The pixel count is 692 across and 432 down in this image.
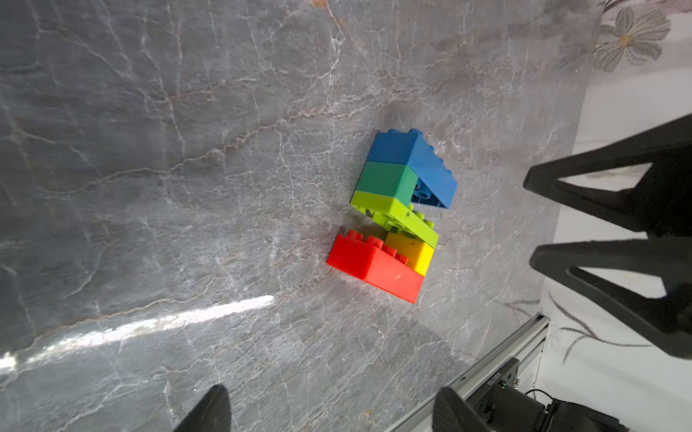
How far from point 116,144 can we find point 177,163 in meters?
0.021

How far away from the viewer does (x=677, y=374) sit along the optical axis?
0.588 metres

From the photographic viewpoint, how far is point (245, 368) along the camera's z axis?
0.165m

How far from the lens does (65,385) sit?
0.108 m

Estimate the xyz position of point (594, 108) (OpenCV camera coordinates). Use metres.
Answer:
(0.490, -0.199, 0.669)

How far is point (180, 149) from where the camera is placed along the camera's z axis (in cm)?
12.5

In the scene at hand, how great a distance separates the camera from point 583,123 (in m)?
0.679

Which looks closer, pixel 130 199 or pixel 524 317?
pixel 130 199

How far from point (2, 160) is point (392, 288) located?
18.3 centimetres

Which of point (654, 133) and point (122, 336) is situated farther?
point (654, 133)

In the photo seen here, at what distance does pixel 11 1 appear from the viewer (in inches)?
3.39

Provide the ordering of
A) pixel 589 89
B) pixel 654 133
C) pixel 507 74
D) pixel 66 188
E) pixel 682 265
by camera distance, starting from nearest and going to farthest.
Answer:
pixel 66 188
pixel 682 265
pixel 654 133
pixel 507 74
pixel 589 89

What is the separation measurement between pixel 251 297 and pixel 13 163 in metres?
0.103

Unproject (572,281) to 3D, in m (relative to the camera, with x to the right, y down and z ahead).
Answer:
(0.113, 0.032, 0.167)

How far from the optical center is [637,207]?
197 mm

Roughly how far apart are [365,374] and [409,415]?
0.113m

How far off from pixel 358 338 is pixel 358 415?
0.069 m

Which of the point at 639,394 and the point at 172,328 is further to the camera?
the point at 639,394

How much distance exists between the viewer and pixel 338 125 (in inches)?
7.28

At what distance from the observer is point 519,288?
1.767 ft

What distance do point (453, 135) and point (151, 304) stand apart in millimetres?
255

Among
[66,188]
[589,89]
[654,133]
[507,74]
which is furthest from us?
[589,89]

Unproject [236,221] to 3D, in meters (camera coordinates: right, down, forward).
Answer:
(-0.052, 0.003, 0.148)
